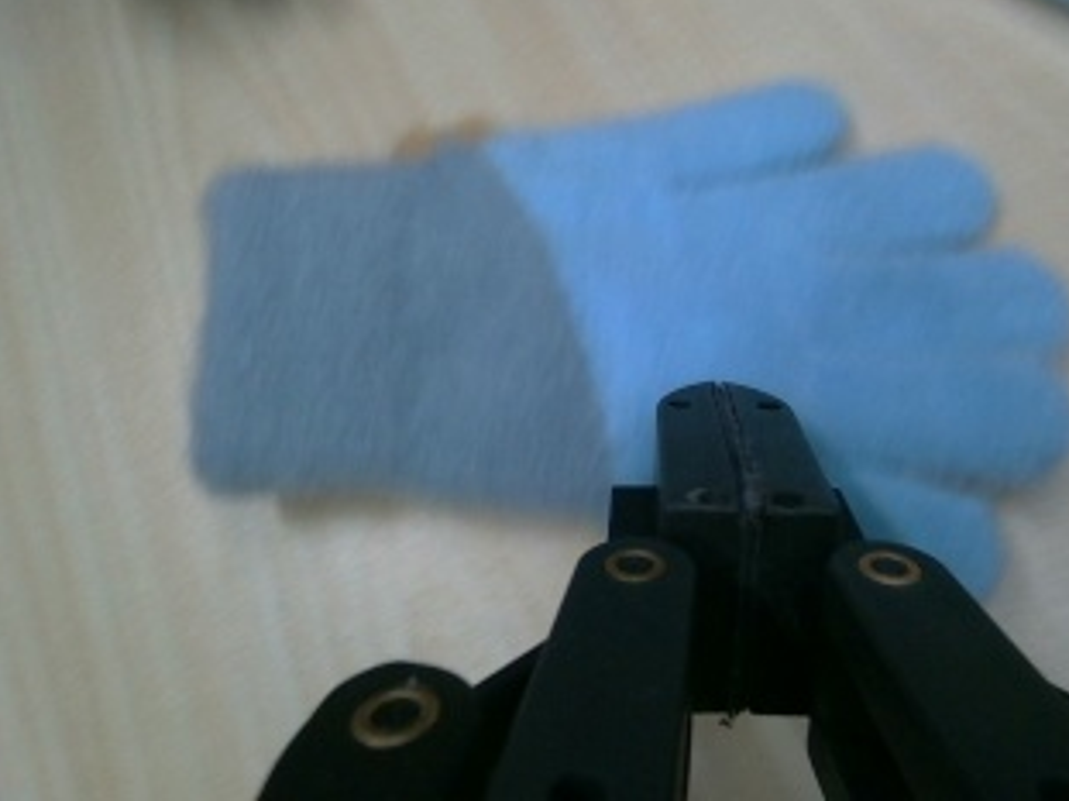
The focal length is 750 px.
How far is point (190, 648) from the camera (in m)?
0.116
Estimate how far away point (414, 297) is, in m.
0.131
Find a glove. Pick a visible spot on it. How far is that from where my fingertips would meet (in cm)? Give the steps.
Where the fingertips would meet: at (700, 431), depth ≈ 11.2 cm
Glove: at (472, 297), depth ≈ 13.0 cm
Forward = object depth − fingertip depth = 13.0 − 11.2 = 1.8 cm
Right of the fingertips ≈ -3.8 cm
Down from the fingertips ≈ -2.2 cm
Total distance = √(forward² + right² + down²) = √(1.8² + (-3.8)² + (-2.2)²) = 4.7 cm
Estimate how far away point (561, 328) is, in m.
0.127
